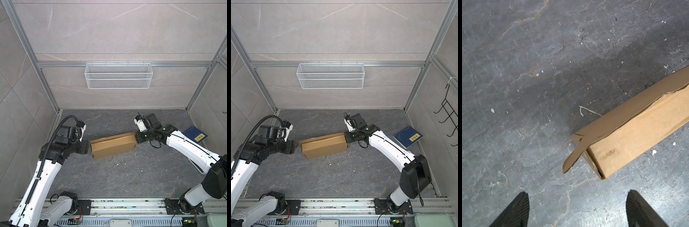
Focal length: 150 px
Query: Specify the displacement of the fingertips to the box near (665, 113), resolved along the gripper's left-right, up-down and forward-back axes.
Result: right: 11 cm; up: 1 cm; forward: 10 cm
